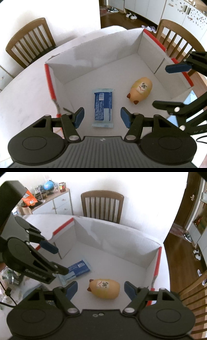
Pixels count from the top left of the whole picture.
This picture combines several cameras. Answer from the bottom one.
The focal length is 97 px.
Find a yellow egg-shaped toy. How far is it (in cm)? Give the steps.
Pixel: (105, 289)
Opposite edges: (88, 287), (119, 290)
Size in the image = √((119 - 88)² + (290 - 287)²) = 31 px
Physical size ≈ 6.9 cm
Depth = focal length · physical size / size in the image = 97 · 6.9 / 31 = 21.6 cm
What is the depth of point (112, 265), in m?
0.29
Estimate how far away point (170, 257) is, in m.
1.23
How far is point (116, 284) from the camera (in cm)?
20.7
